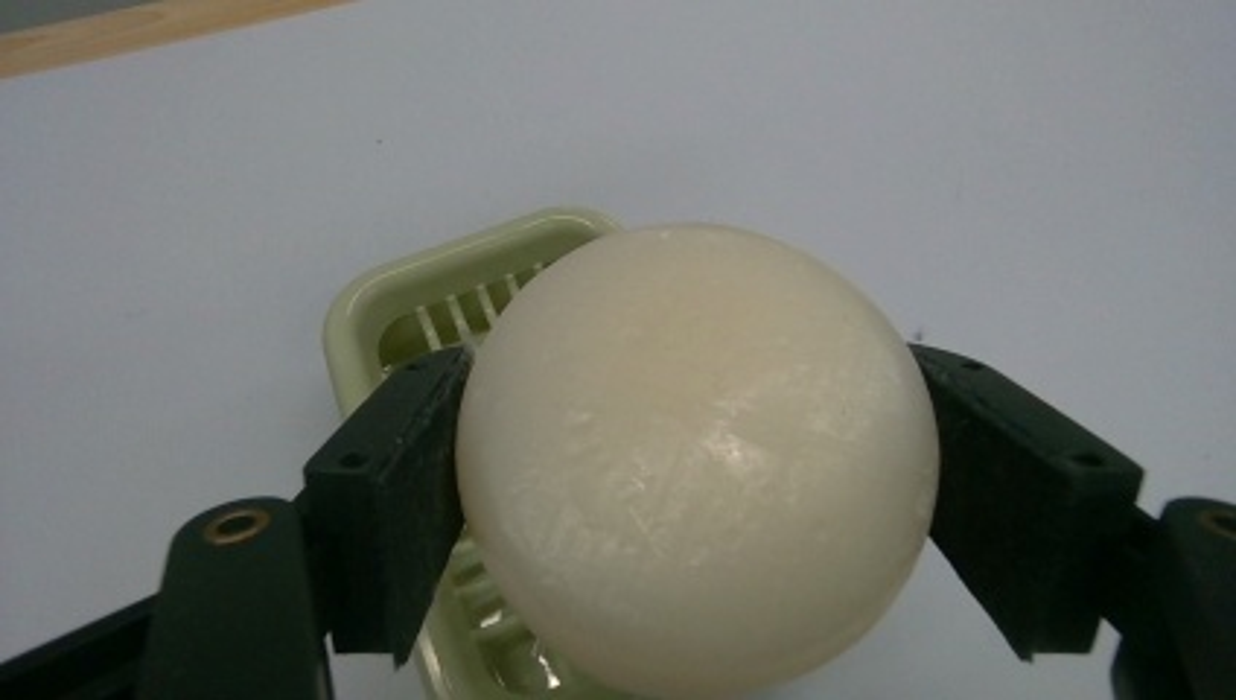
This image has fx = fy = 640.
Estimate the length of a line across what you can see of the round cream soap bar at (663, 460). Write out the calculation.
Real size ≈ 6.0 cm
Edges: (459, 460), (937, 460)
Apparent size = 937 − 459 = 478 px
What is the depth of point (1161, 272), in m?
0.21
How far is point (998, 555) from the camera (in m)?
0.08
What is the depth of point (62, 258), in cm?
20.9
